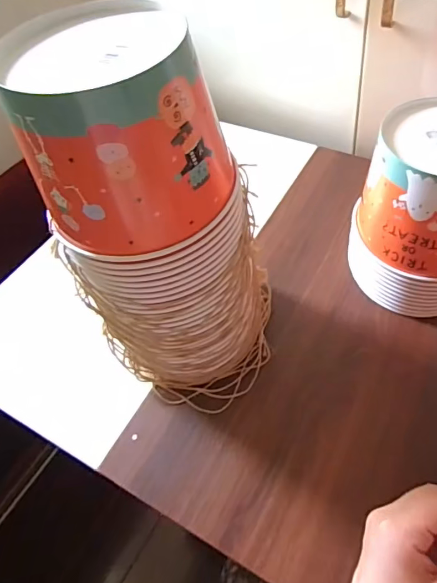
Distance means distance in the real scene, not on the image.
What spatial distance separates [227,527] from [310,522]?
0.077m

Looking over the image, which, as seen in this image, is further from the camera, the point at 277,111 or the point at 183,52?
the point at 277,111

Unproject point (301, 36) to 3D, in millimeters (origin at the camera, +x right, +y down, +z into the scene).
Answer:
(171, -526, 833)

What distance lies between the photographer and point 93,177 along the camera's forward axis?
319 millimetres

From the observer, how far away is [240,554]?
42.6 cm

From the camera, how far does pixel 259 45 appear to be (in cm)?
85.7

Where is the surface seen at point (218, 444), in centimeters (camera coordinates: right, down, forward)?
(0.3, 15.5, 48.5)

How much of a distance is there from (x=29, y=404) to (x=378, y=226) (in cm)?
60.7

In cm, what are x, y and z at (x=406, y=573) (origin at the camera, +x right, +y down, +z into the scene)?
(11.3, 16.4, 27.3)

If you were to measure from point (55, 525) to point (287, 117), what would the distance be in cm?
111.6

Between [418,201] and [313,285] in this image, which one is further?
[313,285]

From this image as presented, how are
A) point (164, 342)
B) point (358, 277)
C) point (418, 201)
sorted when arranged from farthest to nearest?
point (358, 277) > point (164, 342) > point (418, 201)

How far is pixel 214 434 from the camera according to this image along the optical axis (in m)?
0.492

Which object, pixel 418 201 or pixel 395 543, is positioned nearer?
pixel 395 543

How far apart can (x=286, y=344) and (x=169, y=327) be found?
16.6 cm

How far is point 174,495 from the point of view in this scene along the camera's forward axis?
1.528 ft

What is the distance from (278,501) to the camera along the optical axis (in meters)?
0.444

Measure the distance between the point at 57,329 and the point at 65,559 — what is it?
28.27 inches

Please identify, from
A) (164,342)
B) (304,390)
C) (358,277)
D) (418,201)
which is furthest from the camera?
(358,277)

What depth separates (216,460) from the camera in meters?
0.476

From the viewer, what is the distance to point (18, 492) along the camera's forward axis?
1.273 metres

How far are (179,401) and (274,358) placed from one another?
0.379 feet

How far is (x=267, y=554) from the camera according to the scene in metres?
0.423
